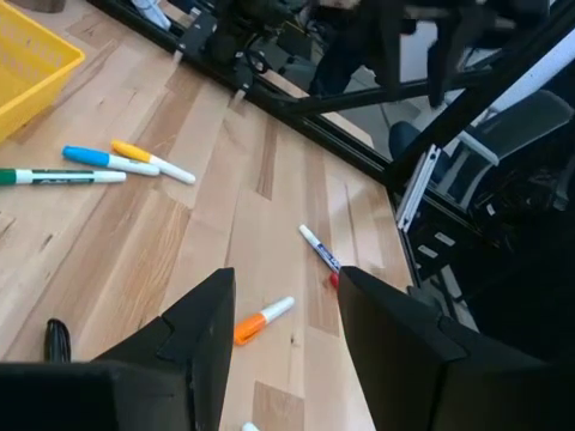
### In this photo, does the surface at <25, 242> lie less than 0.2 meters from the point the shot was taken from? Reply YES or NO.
NO

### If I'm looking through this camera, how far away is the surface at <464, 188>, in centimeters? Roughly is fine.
Maybe 192 centimeters.

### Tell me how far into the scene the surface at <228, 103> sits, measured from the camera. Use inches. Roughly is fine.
The surface at <228, 103> sits about 22 inches away.

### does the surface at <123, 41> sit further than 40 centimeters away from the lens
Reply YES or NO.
YES

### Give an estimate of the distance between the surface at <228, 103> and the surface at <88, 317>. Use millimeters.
I'd say 401 millimeters.

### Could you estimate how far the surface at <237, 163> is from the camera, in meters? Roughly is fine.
It's 0.48 meters away.

